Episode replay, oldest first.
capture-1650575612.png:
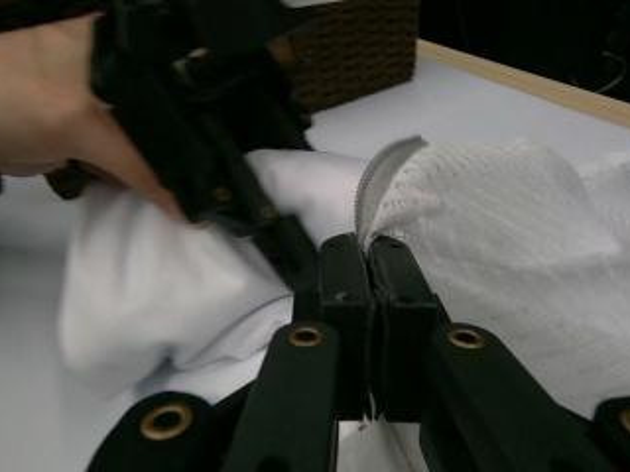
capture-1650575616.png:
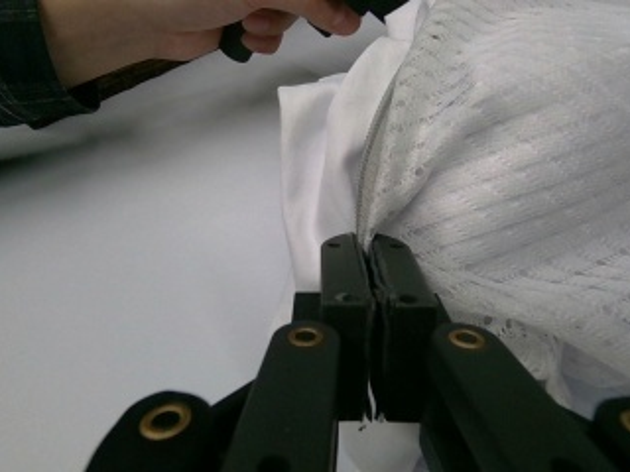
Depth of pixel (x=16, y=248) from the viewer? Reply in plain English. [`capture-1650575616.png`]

Pixel (x=16, y=248) lies at roughly 248 mm from the camera.

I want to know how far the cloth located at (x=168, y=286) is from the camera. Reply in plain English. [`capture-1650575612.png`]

Relative to the camera, the cloth located at (x=168, y=286) sits at a depth of 189 mm.

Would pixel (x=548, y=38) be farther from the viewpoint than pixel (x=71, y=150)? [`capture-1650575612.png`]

yes

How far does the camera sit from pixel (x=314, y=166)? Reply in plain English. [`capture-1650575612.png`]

Measured from the camera, pixel (x=314, y=166) is 175 mm away.

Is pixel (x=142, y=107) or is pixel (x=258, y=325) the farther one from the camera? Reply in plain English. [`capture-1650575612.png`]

Of pixel (x=142, y=107) and pixel (x=258, y=325), the one with the larger depth is pixel (x=258, y=325).

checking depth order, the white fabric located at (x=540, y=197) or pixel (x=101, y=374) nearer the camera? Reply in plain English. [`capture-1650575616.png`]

Comparing how far the white fabric located at (x=540, y=197) and pixel (x=101, y=374) are from the camera, the nearer is the white fabric located at (x=540, y=197).

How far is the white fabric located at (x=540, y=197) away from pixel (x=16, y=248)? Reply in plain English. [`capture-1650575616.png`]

A string stretched from the white fabric located at (x=540, y=197) to pixel (x=16, y=248) would measure 270 mm.

